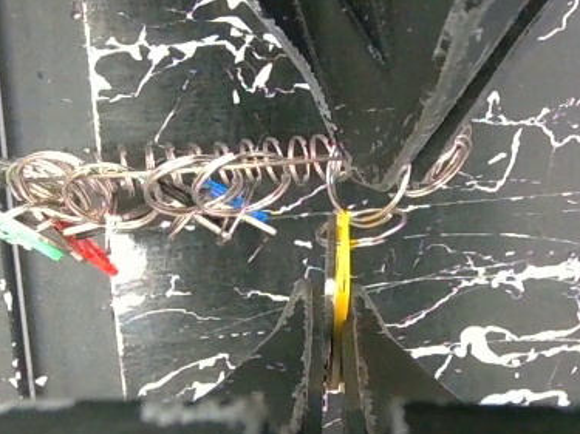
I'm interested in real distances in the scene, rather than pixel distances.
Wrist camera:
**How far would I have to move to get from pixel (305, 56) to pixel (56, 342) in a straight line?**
219 millimeters

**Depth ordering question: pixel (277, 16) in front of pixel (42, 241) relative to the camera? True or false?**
True

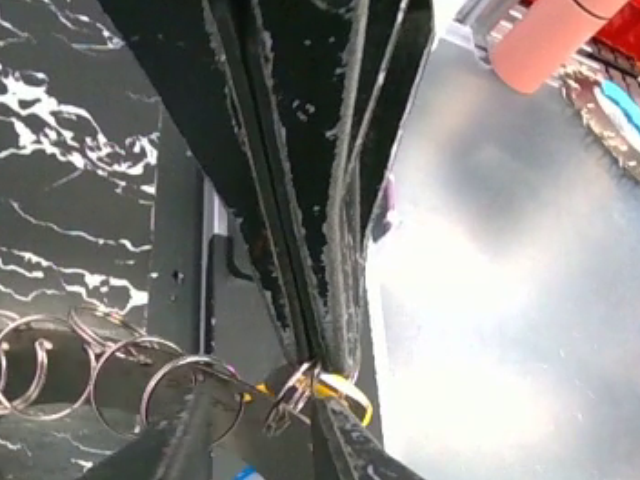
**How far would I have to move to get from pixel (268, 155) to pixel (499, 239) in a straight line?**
542 millimeters

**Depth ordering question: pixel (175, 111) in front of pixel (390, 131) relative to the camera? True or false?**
True

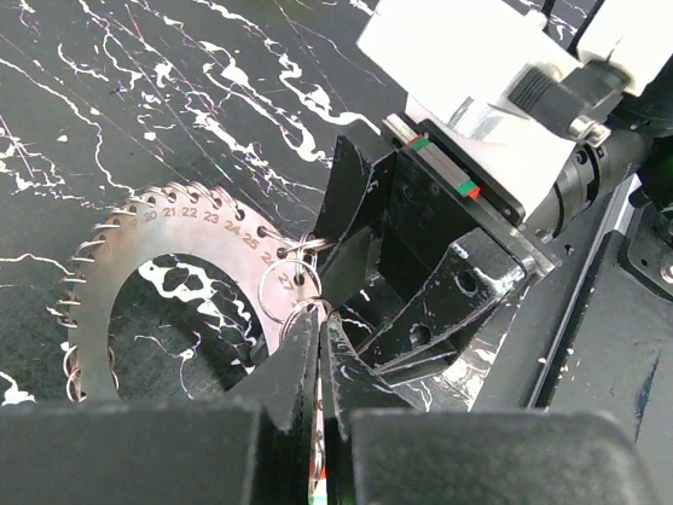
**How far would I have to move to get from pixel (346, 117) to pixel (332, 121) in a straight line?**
12 millimeters

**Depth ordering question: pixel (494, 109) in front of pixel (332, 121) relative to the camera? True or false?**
True

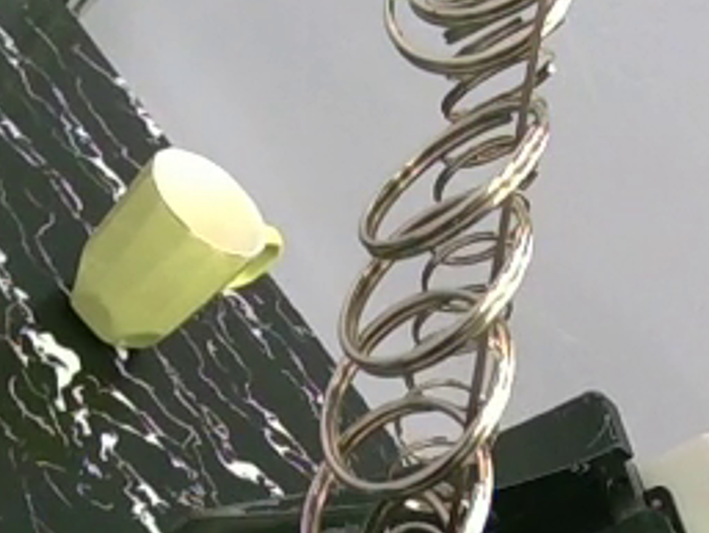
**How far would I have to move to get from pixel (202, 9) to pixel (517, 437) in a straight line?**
720 millimeters

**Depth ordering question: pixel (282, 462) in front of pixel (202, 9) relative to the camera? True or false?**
True

